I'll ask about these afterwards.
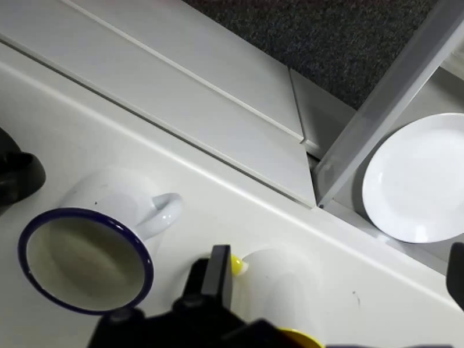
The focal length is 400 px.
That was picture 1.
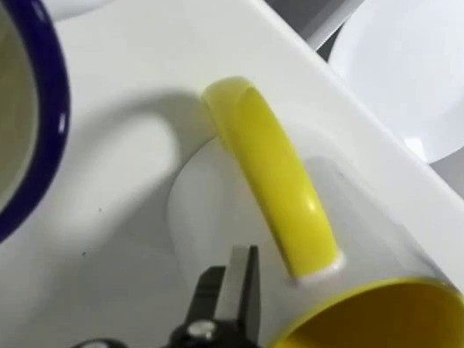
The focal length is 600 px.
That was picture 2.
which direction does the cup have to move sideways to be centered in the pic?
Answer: left
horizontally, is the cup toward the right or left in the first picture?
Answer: left
